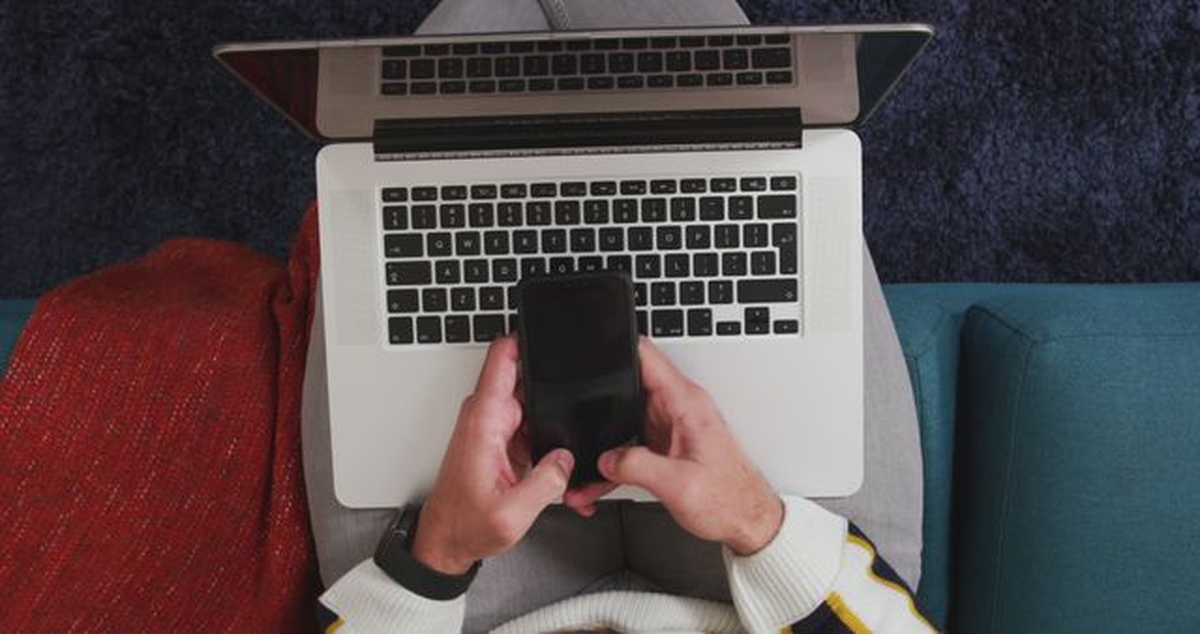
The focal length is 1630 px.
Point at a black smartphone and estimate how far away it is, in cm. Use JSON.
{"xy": [580, 366], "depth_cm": 102.4}
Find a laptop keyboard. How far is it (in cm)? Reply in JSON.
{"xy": [591, 231], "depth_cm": 106.5}
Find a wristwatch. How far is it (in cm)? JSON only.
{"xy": [411, 567], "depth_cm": 105.1}
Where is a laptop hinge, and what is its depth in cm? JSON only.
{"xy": [587, 134], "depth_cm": 105.8}
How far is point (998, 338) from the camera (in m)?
1.169
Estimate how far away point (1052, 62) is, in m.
1.387
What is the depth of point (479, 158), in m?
1.063
